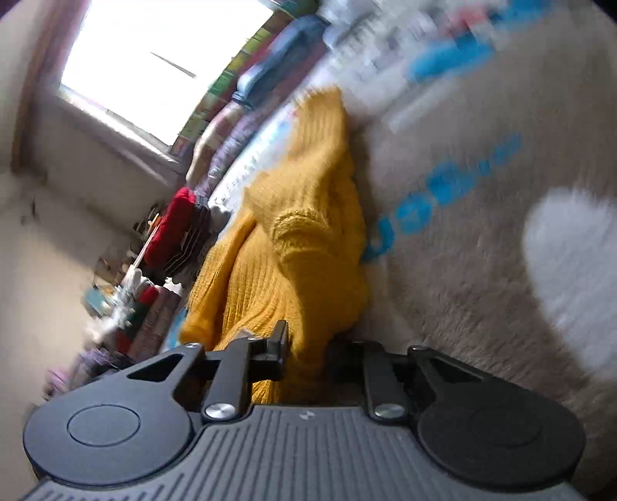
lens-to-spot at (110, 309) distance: 4.8 feet
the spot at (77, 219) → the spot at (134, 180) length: 2.3 feet
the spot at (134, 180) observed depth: 6.0 feet
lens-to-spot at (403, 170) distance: 0.6 feet
